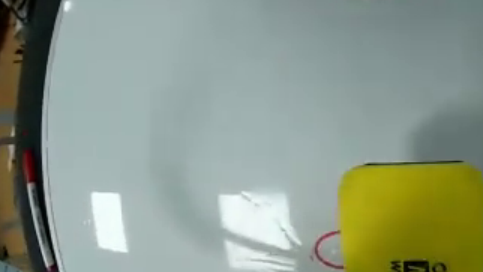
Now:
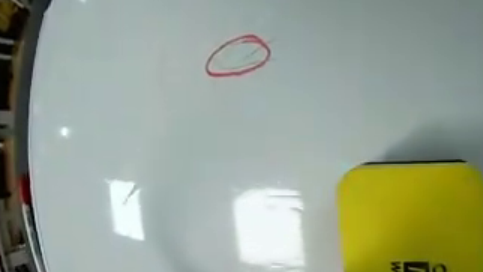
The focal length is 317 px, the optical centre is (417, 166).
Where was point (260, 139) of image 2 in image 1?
[405, 46]
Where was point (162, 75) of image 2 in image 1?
out of view
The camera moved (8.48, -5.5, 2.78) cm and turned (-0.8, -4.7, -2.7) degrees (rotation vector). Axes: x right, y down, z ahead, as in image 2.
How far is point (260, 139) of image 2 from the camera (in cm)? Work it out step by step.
In image 1: (405, 46)
Lens distortion: too large to triangulate
Depth by eye ≈ 13.7 cm
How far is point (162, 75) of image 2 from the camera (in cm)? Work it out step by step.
In image 1: out of view, so can't triangulate
Depth by eye ≈ 13.6 cm
